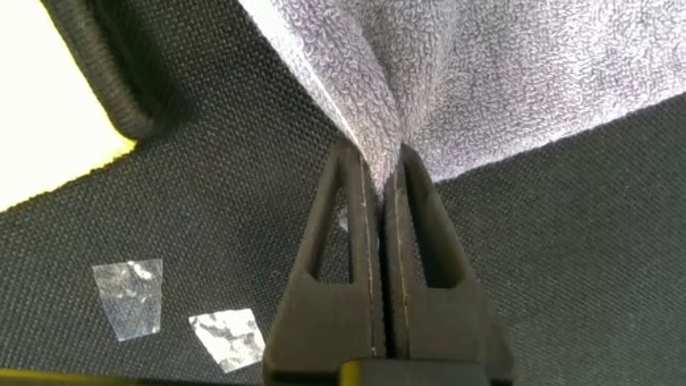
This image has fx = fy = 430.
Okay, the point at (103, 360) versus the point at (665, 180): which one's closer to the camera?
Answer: The point at (103, 360).
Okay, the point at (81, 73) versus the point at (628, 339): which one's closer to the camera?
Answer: The point at (81, 73).
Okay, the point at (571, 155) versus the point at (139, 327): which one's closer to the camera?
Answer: The point at (139, 327).
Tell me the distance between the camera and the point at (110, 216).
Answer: 11.0cm.
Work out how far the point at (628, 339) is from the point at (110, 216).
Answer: 19.5cm.
